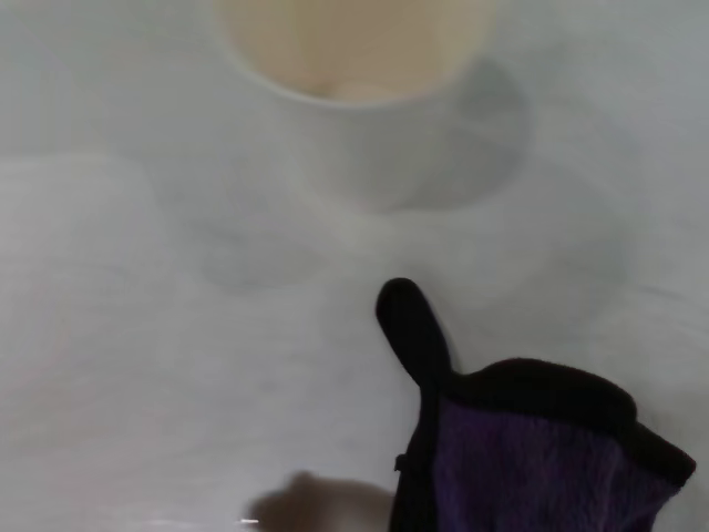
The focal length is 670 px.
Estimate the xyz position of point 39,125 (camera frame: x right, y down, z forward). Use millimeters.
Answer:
(-113, -50, 237)

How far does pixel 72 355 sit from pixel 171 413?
1.46 inches

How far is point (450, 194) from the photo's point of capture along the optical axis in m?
0.235

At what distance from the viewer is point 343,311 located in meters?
0.222

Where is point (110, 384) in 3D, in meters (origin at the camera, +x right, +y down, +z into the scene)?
(-0.079, 0.037, 0.213)

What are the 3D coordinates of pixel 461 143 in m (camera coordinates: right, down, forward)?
(0.036, -0.045, 0.243)

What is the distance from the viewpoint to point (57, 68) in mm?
246

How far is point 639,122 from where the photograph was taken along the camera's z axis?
246mm

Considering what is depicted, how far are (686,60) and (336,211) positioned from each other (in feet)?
0.487

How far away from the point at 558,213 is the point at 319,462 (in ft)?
0.380

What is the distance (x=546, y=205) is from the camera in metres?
0.233

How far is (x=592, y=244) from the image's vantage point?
22.9cm

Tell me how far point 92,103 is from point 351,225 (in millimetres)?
103

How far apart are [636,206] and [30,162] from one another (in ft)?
0.685

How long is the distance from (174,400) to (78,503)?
0.041 metres

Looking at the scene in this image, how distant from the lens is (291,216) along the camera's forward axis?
8.98 inches

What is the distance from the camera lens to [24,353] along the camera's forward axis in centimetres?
21.5

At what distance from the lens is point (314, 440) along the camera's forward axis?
8.37 inches
